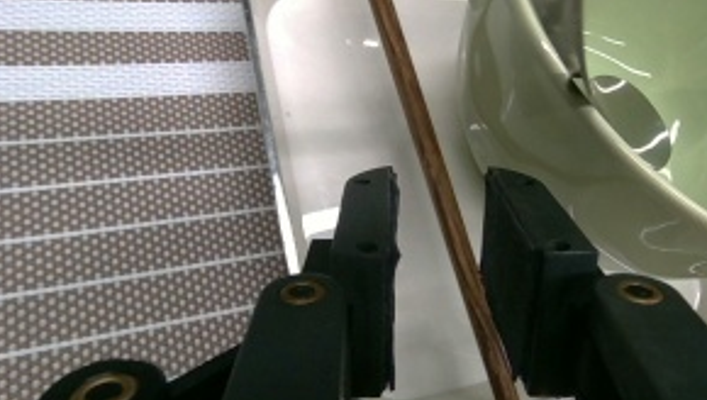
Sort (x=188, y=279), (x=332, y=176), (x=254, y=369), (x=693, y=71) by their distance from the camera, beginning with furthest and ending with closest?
(x=693, y=71)
(x=332, y=176)
(x=188, y=279)
(x=254, y=369)

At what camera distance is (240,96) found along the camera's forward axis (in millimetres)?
157

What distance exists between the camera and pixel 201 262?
0.435 ft

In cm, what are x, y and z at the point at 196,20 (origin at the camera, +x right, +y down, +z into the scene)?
(-4.6, -5.3, 16.4)

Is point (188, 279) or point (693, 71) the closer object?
point (188, 279)

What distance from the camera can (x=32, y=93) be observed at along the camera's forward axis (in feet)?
0.461

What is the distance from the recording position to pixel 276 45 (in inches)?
6.47

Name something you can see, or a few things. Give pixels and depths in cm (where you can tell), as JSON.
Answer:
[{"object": "brown chopstick", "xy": [432, 176]}, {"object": "white dish", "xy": [327, 76], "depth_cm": 16.4}]

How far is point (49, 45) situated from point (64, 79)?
0.44 inches

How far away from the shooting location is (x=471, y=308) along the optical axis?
11.6cm

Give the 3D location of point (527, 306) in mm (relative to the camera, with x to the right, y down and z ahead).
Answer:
(24, 15, 71)

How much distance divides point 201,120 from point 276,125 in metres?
0.024

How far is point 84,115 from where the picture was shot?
0.142 meters

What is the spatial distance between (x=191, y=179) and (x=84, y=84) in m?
0.038

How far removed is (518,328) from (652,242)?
49mm

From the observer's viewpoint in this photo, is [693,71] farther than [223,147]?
Yes

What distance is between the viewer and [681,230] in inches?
3.76

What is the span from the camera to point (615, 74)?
0.579ft
